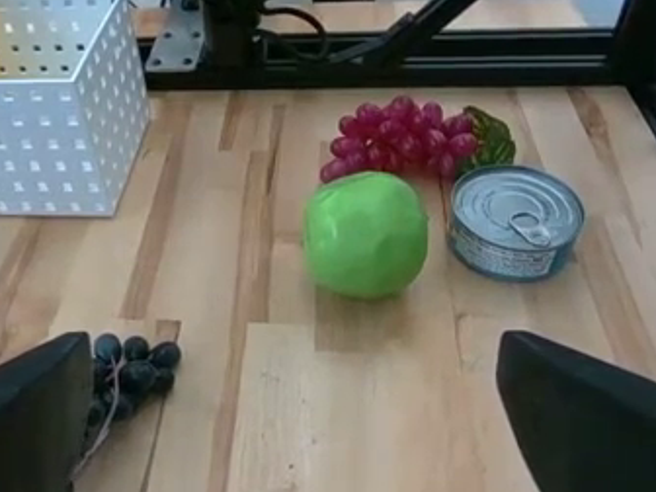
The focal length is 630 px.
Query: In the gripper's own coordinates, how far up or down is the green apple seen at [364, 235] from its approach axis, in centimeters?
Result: 6.7cm down
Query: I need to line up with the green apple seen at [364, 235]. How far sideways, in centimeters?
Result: 6.1cm to the right
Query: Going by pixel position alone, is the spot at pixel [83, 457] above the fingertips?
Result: no
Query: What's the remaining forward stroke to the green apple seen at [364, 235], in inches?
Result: ~10.1in
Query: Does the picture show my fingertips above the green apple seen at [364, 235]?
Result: no
